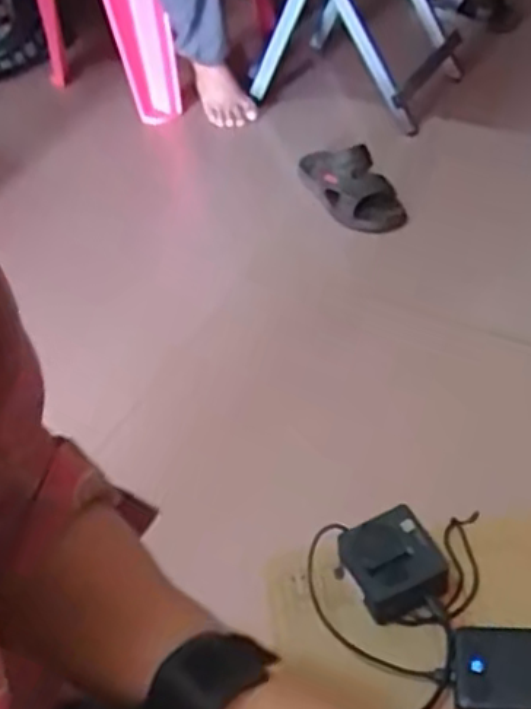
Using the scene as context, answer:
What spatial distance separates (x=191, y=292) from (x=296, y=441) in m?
0.410

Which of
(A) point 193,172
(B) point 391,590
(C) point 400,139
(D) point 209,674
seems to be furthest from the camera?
(A) point 193,172

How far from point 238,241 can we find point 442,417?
22.76 inches

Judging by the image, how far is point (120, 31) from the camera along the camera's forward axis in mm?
1657

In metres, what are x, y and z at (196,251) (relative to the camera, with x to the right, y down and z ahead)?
(-0.144, -0.217, 1.864)

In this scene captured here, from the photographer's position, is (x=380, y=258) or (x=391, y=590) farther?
(x=380, y=258)

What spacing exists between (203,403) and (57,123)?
2.228ft

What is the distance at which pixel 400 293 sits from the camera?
67.62 inches

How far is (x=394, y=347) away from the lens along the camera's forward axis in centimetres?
179.0

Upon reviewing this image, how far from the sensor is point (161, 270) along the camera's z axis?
6.258 feet

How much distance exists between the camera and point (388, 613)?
0.702 metres

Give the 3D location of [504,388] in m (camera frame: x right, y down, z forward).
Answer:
(0.502, 0.074, 1.725)

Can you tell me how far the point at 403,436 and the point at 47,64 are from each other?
3.533ft

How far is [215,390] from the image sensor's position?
1.977m

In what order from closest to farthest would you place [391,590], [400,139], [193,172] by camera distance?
[391,590] → [400,139] → [193,172]

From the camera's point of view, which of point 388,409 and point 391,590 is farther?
point 388,409

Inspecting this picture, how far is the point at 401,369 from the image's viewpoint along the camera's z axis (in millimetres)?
1806

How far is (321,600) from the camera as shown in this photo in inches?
28.71

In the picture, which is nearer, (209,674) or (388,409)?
(209,674)

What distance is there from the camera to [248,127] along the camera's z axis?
5.646 ft

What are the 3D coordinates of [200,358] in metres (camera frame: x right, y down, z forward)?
(-0.143, 0.013, 1.951)

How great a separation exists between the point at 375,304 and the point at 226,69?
0.543 metres
